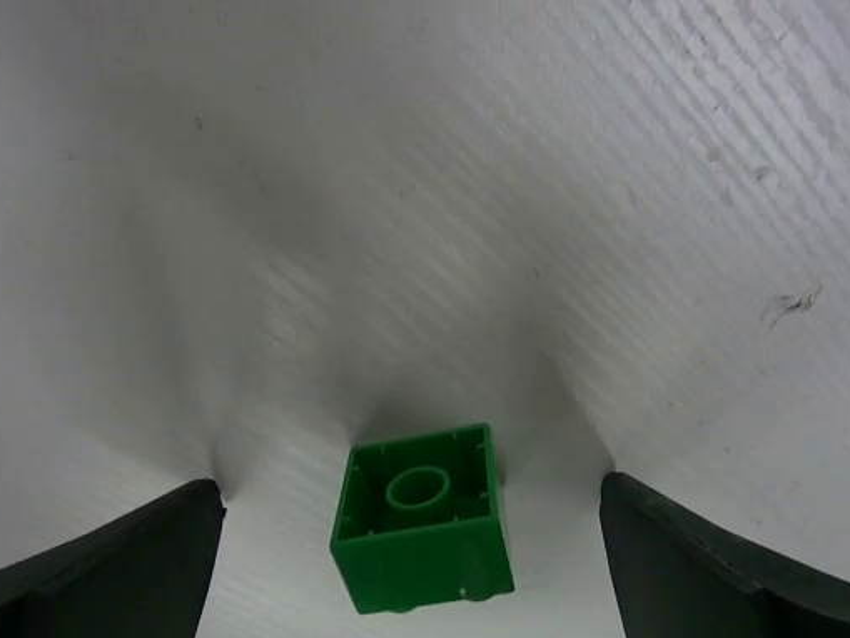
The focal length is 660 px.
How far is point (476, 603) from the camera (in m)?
0.17
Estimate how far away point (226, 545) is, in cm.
16.3
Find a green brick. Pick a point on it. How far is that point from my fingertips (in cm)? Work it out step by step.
Where the fingertips would meet: at (409, 491), depth ≈ 14.9 cm
Green brick: at (416, 541), depth ≈ 11.7 cm
Forward = object depth - fingertip depth = 11.7 - 14.9 = -3.2 cm
Right of the fingertips ≈ 0.2 cm
Down from the fingertips ≈ 0.5 cm
Distance = sqrt(forward^2 + right^2 + down^2) = sqrt((-3.2)^2 + 0.2^2 + 0.5^2) = 3.2 cm
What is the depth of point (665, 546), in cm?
10.6
